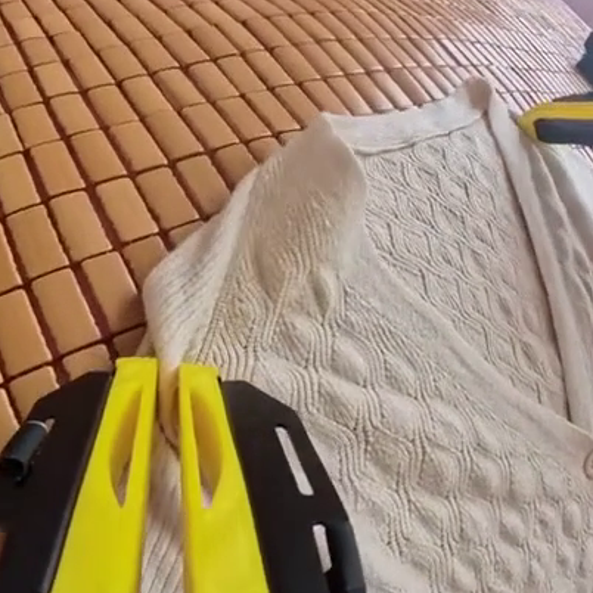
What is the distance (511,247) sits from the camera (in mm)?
332

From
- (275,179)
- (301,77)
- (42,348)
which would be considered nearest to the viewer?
(42,348)

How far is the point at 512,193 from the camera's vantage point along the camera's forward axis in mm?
362

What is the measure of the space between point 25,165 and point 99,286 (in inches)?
3.81

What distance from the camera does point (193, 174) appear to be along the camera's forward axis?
24.5 centimetres

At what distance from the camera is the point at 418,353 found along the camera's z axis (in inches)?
9.51

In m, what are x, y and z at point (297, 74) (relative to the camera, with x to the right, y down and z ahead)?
(0.010, -0.182, 0.326)

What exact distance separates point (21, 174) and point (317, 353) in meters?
0.197

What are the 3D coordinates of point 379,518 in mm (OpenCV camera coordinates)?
(48, 108, 194)

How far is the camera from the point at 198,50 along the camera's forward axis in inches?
11.89

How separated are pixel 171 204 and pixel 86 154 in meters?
0.064

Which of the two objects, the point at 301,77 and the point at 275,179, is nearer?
the point at 275,179

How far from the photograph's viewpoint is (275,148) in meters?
0.277

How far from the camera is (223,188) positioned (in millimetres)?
248

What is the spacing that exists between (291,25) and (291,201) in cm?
24.0

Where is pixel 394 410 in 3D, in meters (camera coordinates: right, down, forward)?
(0.054, 0.058, 0.217)

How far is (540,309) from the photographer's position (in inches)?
12.43

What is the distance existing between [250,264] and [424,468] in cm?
14.2

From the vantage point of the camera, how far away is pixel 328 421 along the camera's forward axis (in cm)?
20.3

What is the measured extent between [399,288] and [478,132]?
8.86 inches

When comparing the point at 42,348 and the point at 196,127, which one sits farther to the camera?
the point at 196,127

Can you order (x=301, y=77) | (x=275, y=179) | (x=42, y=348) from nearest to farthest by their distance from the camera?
1. (x=42, y=348)
2. (x=275, y=179)
3. (x=301, y=77)

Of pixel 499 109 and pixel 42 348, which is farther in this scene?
pixel 499 109
